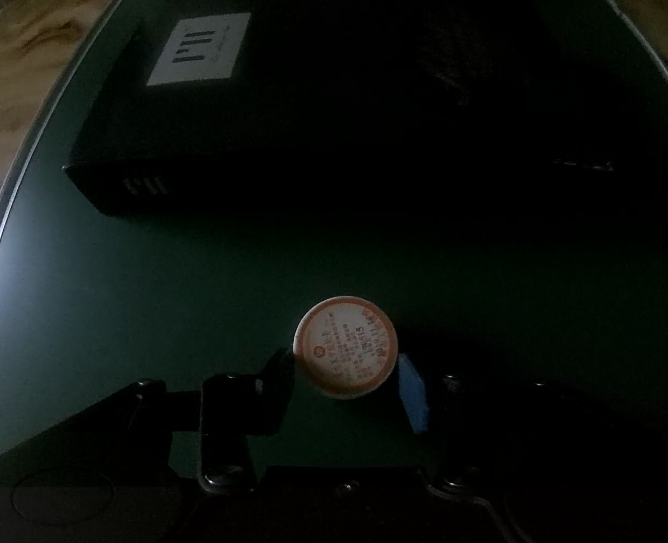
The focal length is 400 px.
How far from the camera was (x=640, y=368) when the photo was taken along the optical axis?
162 mm

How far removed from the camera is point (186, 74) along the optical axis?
7.08 inches

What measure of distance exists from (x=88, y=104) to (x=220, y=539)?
0.308 meters

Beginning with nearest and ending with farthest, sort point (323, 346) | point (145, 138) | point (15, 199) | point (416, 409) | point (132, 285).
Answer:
point (416, 409)
point (323, 346)
point (145, 138)
point (132, 285)
point (15, 199)

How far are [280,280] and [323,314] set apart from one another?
48 millimetres

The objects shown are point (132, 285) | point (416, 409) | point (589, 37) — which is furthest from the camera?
point (589, 37)

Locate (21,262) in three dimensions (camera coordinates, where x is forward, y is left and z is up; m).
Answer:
(0.196, 0.196, 0.004)

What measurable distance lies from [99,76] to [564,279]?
1.166 ft

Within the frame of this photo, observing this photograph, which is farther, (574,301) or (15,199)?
(15,199)

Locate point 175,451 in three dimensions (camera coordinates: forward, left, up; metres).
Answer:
(0.152, 0.069, -0.078)

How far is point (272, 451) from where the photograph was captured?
159mm

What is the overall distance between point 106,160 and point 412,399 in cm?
16.5

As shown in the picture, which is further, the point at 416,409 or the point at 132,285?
the point at 132,285

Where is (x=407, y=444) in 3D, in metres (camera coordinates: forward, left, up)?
(0.158, -0.031, -0.073)

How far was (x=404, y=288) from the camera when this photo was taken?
0.604 feet

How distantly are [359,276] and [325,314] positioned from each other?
45 millimetres

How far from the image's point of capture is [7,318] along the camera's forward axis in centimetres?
18.3

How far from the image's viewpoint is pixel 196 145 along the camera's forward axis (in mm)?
162

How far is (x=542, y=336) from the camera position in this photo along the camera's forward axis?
0.172m

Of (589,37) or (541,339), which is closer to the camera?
(541,339)

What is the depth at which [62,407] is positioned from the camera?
165mm

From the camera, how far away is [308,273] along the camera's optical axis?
18.8cm

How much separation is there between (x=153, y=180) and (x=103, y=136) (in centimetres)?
3.7
